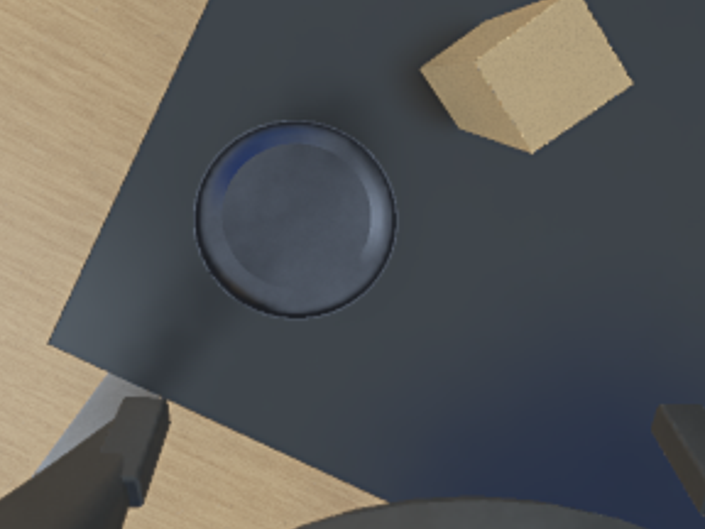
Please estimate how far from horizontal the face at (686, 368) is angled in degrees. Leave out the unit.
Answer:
0
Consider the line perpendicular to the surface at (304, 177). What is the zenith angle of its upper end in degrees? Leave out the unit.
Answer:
0
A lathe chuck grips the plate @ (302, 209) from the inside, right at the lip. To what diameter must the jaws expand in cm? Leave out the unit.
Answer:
19
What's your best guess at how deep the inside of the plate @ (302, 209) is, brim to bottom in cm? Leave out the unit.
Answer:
2
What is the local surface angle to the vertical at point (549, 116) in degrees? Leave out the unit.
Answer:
90
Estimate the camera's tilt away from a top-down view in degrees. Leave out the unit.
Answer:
17
